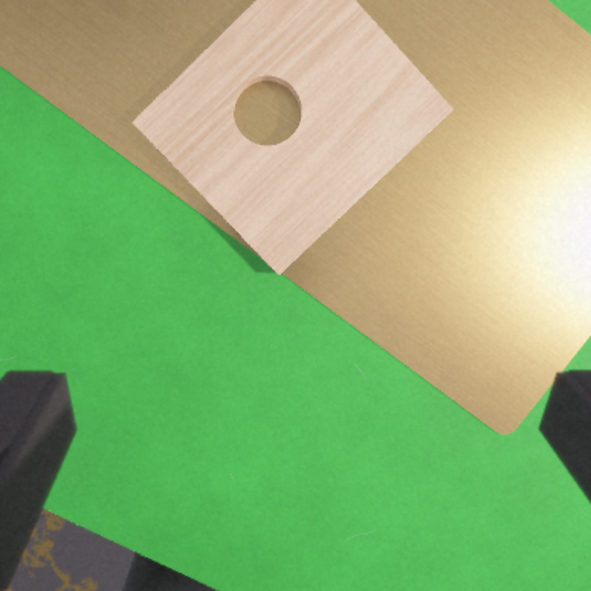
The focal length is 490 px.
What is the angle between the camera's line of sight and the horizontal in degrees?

79

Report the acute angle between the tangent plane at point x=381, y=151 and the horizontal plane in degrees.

0

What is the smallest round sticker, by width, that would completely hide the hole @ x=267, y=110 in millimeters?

48

